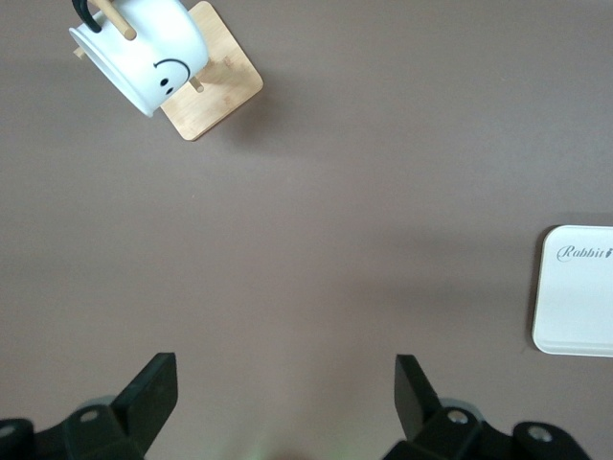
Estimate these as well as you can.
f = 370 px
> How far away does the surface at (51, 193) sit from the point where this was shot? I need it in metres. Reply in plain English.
It's roughly 0.642m from the lens.
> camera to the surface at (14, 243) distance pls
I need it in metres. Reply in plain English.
Close to 0.657m.
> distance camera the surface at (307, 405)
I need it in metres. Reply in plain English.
It's about 0.673m away.
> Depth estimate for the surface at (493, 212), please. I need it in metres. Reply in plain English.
0.611m.
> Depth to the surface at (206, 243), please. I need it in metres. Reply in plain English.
The camera is 0.641m from the surface at (206, 243).
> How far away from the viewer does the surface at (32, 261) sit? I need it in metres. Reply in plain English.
Approximately 0.660m.
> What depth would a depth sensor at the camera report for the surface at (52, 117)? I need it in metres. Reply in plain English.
About 0.625m from the camera.
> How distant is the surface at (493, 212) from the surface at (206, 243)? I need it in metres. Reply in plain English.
approx 0.487m
